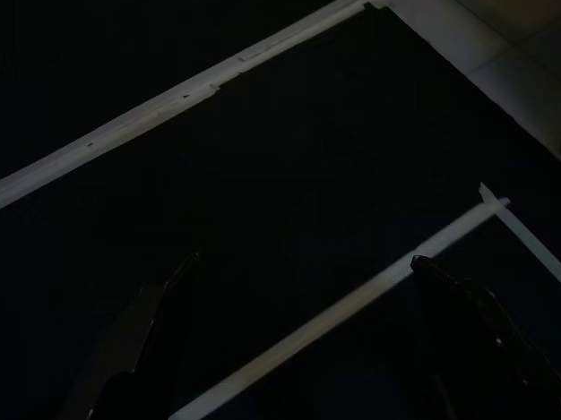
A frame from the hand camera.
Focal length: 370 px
From the viewpoint of this photo, the point at (529, 349) is 70 mm away.
Comparing the point at (106, 379) and the point at (453, 281), the more distant object is the point at (453, 281).
The depth at the point at (488, 324) is 75 mm.
